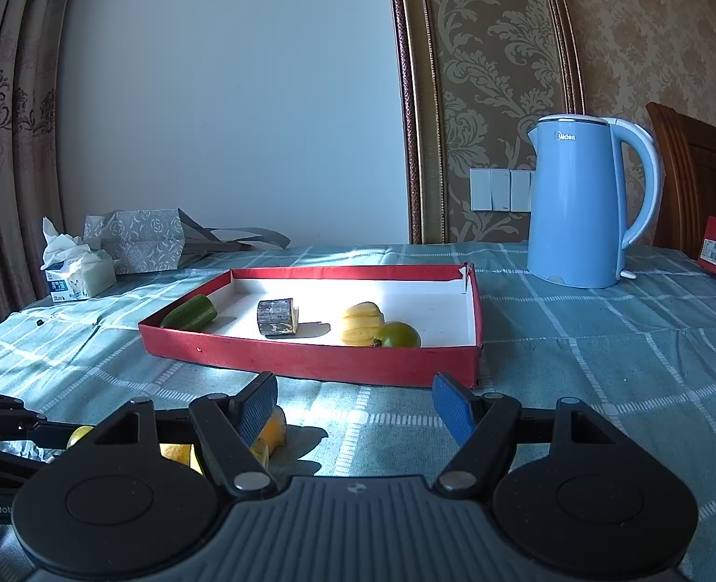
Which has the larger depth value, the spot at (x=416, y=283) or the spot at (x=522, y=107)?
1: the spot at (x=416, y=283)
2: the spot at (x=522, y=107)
2
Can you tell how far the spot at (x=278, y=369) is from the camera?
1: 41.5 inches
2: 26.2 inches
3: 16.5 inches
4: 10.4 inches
4
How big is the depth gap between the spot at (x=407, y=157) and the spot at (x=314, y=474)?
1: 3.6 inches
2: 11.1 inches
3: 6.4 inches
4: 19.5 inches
4
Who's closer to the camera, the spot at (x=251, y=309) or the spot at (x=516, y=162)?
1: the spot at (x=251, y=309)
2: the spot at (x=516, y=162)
1
